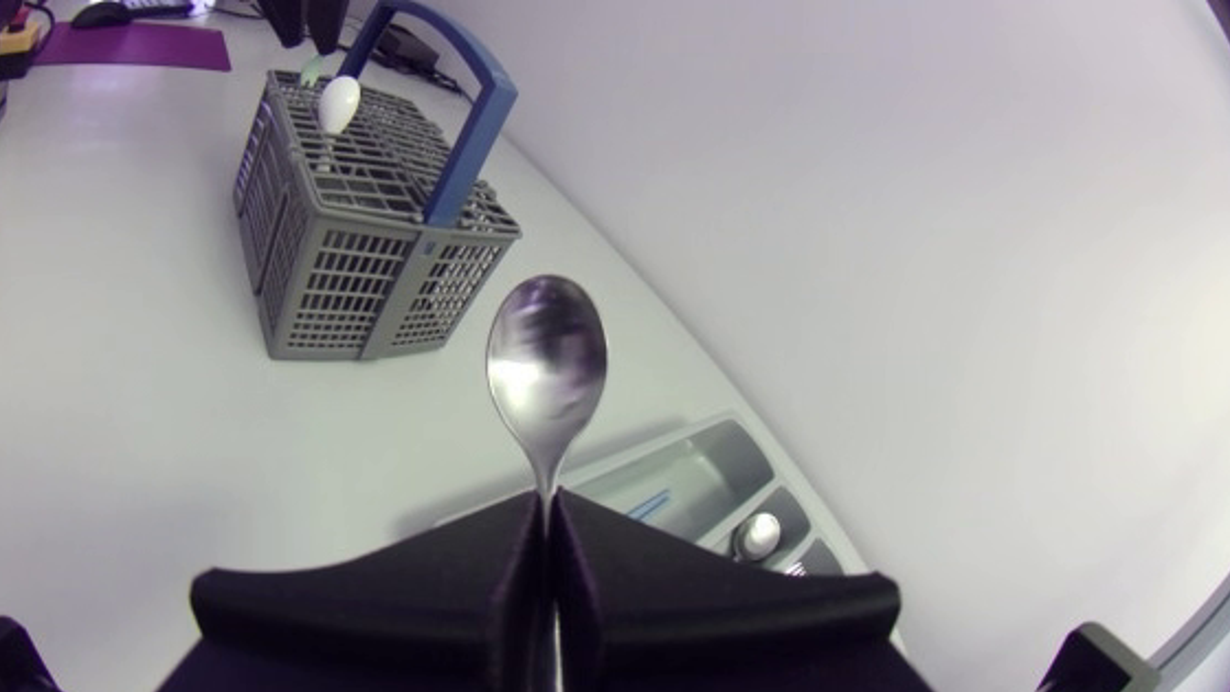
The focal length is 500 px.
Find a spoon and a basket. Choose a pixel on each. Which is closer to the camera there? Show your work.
Spoon: at (545, 350), depth: about 10.8 cm
Basket: at (381, 233), depth: about 25.1 cm
Compare the depths: 10.8 < 25.1
Closer: spoon
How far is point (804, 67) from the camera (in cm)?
56.1
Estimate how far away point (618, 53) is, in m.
0.752
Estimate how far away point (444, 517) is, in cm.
28.7
